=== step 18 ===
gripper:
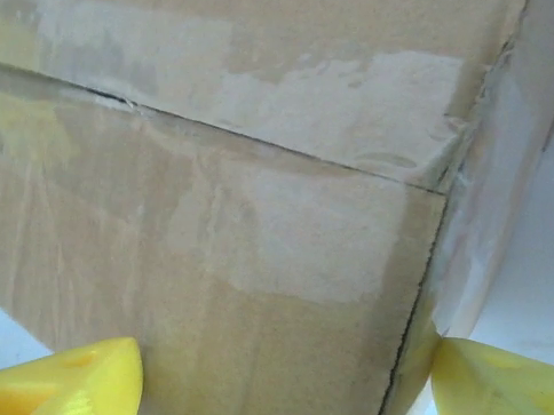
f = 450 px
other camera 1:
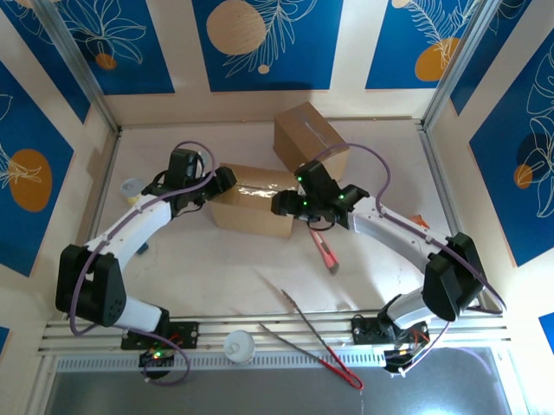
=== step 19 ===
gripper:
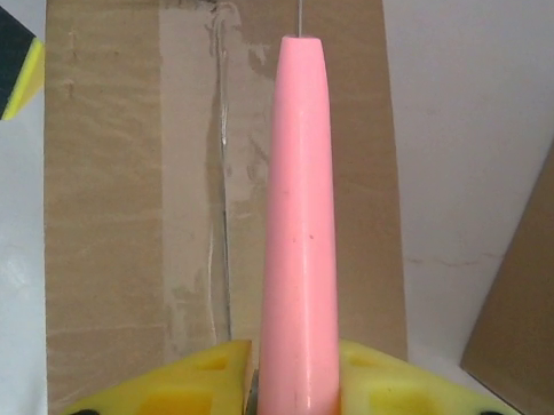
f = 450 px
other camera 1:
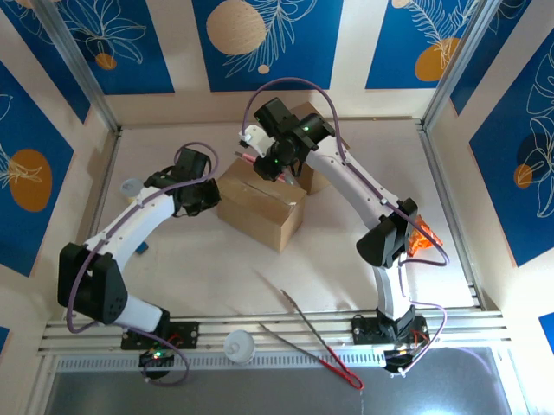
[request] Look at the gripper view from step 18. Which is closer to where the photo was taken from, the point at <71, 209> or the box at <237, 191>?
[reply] the box at <237, 191>
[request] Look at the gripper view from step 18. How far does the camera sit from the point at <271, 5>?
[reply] about 7.1 cm
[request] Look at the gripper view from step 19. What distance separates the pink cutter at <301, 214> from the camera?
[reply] about 6.9 cm
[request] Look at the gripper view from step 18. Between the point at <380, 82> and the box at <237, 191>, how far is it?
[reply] about 3.0 cm
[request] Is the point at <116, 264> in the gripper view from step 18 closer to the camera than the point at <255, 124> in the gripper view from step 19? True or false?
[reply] true
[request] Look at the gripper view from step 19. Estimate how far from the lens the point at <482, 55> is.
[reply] about 34.5 cm
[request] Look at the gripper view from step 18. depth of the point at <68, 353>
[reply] about 8.3 cm
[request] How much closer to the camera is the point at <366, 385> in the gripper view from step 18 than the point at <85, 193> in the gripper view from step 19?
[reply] 10.2 cm
